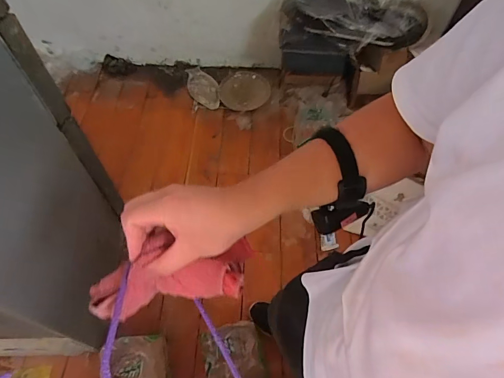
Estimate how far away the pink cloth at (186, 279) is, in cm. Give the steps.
Edges: (90, 288), (251, 253)
Real size ≈ 18.2 cm
Apparent size = √((251 - 90)² + (288 - 253)²) = 165 px
Focal length ≈ 350 px
Depth = focal length × real size / apparent size = 350 × 18.2 / 165 = 38.6 cm
